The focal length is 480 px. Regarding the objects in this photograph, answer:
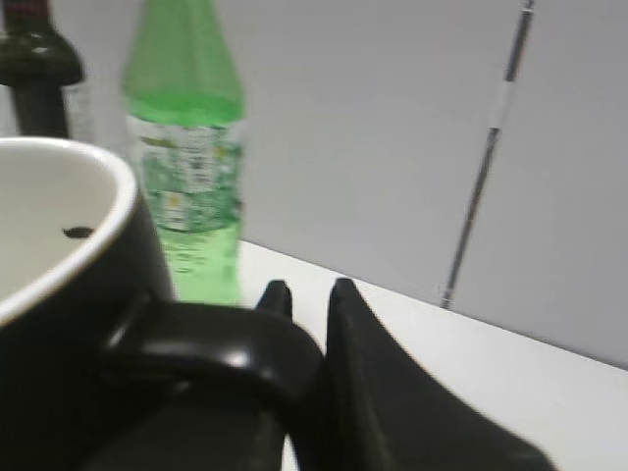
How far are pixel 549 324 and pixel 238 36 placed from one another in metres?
0.309

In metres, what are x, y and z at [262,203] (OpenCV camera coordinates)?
(-0.046, -0.012, 0.408)

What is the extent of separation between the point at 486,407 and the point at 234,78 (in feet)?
0.778

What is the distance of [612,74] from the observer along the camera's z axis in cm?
27.7

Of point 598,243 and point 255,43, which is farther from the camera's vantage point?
point 255,43

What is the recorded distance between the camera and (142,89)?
0.226 metres

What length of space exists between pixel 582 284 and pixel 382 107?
183 mm

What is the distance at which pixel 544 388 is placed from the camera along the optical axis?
0.309 meters

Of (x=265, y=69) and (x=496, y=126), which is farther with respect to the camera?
(x=265, y=69)

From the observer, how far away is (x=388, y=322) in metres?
0.352

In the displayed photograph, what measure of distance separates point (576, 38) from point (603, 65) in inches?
0.86

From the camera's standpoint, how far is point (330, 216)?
1.270 ft

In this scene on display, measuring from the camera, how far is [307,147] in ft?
1.215

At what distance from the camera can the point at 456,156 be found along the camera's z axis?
1.081ft

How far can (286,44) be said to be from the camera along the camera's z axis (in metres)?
0.344

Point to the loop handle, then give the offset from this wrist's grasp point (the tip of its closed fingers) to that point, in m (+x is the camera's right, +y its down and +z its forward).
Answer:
[211,359], offset (-0.013, -0.006, -0.054)

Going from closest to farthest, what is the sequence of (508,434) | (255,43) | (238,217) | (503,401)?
(508,434)
(238,217)
(503,401)
(255,43)

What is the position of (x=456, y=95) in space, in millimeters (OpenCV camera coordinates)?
(91, -79, 314)
